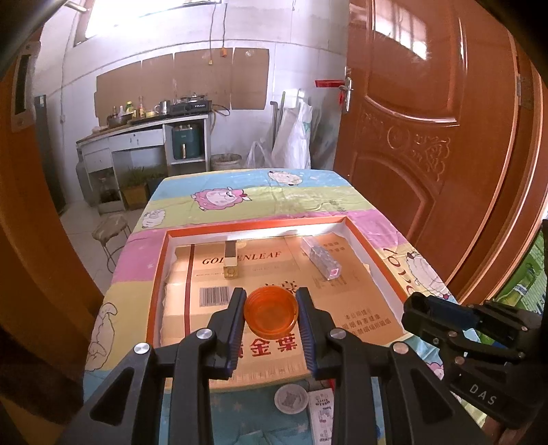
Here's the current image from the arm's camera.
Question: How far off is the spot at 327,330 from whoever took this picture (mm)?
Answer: Looks like 78 millimeters.

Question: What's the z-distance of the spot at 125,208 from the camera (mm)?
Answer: I'd say 1525 millimeters.

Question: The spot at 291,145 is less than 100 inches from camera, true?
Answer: yes

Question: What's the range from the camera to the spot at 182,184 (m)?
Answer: Depth: 0.50 meters.

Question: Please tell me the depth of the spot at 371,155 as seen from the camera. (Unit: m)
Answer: The depth is 0.76 meters.

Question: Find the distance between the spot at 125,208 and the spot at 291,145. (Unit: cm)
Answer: Estimated: 149 centimeters.

